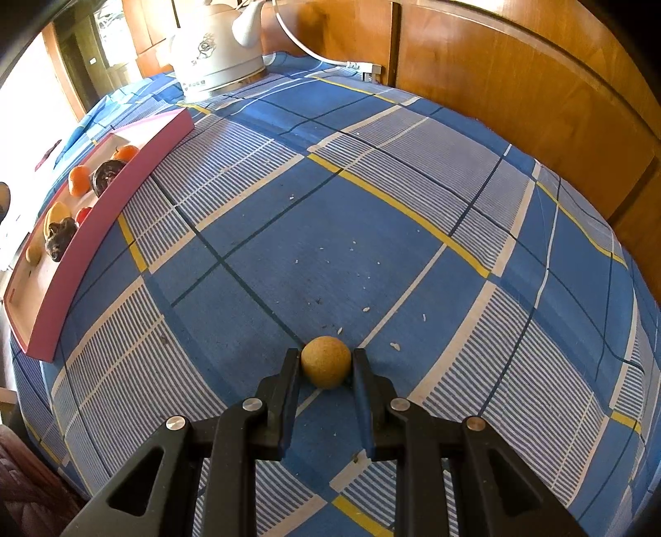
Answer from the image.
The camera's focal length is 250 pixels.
Tell me: the spot at (422,203) or the spot at (444,426), which is nearer the camera?
The spot at (444,426)

In three-dimensional space, how far apart are the spot at (197,192) and the spot at (511,357)?
25.2 cm

Can you tell how far the spot at (463,234) is from the camera?
15.3 cm

